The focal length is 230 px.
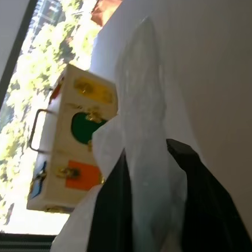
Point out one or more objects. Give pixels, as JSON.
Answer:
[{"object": "plastic bag", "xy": [145, 164]}]

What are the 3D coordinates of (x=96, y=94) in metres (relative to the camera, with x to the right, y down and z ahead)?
(-0.065, -0.071, 0.520)

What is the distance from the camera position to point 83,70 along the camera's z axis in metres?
0.524

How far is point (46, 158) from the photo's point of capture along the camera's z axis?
409 millimetres

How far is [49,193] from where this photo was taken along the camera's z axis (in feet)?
1.229

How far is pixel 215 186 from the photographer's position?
2.51 inches

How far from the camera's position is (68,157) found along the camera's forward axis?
41.7cm

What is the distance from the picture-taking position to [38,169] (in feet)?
1.395

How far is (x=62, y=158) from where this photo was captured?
0.409 metres

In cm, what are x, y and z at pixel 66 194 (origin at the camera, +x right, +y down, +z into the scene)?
(-10.2, 11.8, 39.2)

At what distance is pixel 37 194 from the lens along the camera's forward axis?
0.399 m
